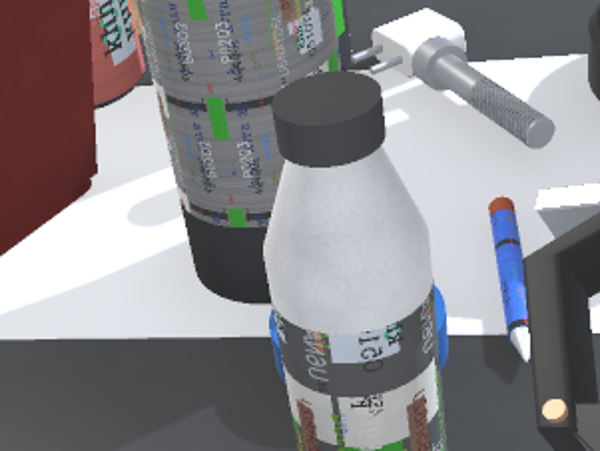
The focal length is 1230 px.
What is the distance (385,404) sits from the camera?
0.37 meters

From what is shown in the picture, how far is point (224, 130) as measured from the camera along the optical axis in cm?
47.8

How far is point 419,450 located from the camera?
15.20 inches

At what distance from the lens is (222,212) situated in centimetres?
50.2

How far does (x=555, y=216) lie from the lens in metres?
0.28

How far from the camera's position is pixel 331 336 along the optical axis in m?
0.35

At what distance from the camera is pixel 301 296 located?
1.150 feet

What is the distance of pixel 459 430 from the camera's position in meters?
0.45

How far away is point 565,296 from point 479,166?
336 millimetres

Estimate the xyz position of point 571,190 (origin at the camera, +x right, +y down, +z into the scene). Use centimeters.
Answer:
(5.9, -0.7, 27.5)

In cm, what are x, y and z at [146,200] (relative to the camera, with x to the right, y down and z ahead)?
(-7.6, -1.2, 60.8)

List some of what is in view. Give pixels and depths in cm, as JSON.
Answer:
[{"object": "bottle", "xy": [355, 318], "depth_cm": 35.0}, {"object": "pen", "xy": [511, 272], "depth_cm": 50.3}, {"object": "bolt", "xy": [479, 92], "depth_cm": 61.4}]
